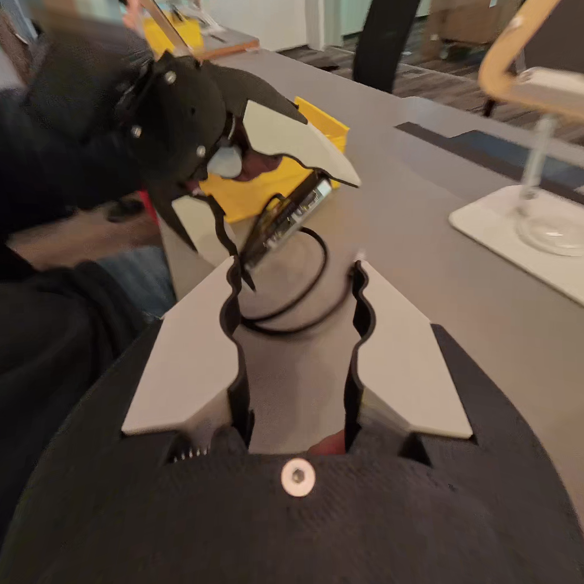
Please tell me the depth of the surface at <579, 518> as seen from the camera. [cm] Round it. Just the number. 20
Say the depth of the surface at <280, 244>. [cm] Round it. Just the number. 21
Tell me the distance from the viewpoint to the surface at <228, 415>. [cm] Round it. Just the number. 7
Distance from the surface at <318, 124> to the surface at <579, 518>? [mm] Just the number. 598
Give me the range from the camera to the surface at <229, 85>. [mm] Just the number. 173
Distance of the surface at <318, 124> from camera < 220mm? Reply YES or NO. NO
